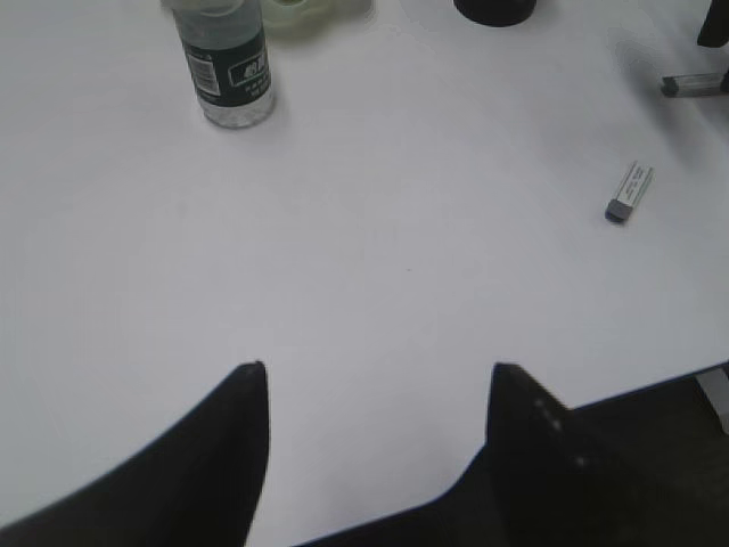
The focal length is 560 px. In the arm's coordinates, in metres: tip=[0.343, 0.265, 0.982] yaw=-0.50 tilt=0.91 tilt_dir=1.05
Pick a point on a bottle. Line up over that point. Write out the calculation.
Bottle: pixel (221, 31)
Where the gripper would land: (356, 518)
Error right in the image ≈ -0.095 m
Error up in the image ≈ 0.276 m
Image right, in the arm's axes = (cos(yaw), sin(yaw)) = (cos(-0.50), sin(-0.50)) = (0.878, -0.479)
Image up, in the arm's axes = (-sin(yaw), cos(yaw)) = (0.479, 0.878)
Move = error right × image right + error up × image up = -0.095 × (0.878, -0.479) + 0.276 × (0.479, 0.878) = (0.049, 0.288) m
Goal = tip + move = (0.343, 0.265) + (0.049, 0.288) = (0.392, 0.553) m
Length of the move = √(0.049² + 0.288²) = 0.292 m
Lined up already (within 0.02 m)? 0.292 ≥ 0.02, so no
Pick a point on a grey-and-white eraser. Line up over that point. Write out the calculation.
Grey-and-white eraser: pixel (639, 177)
Where the gripper would land: (356, 518)
Error right in the image ≈ 0.202 m
Error up in the image ≈ 0.230 m
Image right, in the arm's axes = (cos(yaw), sin(yaw)) = (cos(-0.50), sin(-0.50)) = (0.878, -0.479)
Image up, in the arm's axes = (-sin(yaw), cos(yaw)) = (0.479, 0.878)
Move = error right × image right + error up × image up = 0.202 × (0.878, -0.479) + 0.230 × (0.479, 0.878) = (0.288, 0.105) m
Goal = tip + move = (0.343, 0.265) + (0.288, 0.105) = (0.631, 0.370) m
Length of the move = √(0.288² + 0.105²) = 0.307 m
Lined up already (within 0.02 m)? 0.307 ≥ 0.02, so no
